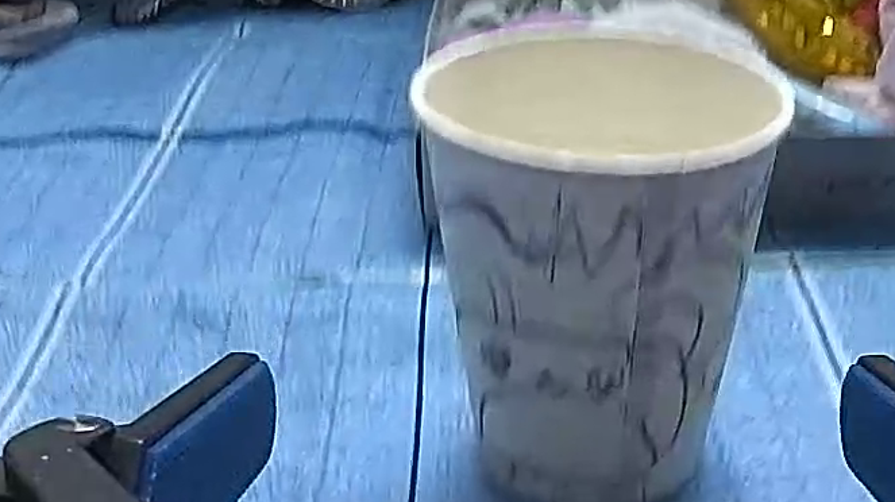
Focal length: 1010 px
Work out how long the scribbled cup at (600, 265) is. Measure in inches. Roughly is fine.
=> Roughly 4 in.
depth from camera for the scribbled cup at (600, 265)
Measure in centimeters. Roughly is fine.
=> The camera is 18 cm from the scribbled cup at (600, 265).
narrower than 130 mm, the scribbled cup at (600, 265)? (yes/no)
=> yes
